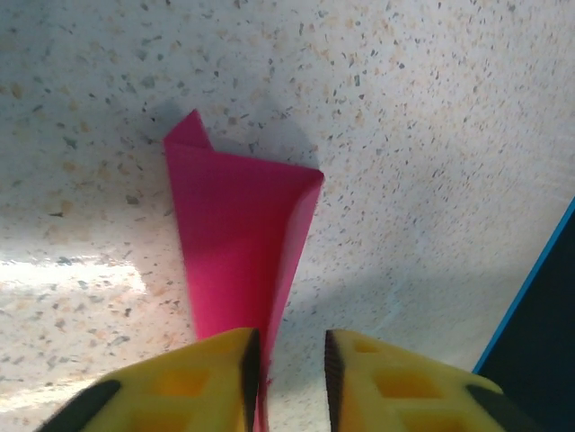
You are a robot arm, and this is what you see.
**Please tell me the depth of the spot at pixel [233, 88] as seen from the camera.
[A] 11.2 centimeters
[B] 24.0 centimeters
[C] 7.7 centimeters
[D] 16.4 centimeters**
[A]

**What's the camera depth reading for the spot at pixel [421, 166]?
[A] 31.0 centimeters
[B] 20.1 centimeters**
[B]

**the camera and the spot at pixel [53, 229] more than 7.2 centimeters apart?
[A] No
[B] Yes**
[B]

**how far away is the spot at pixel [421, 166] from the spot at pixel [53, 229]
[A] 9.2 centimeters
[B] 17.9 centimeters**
[B]

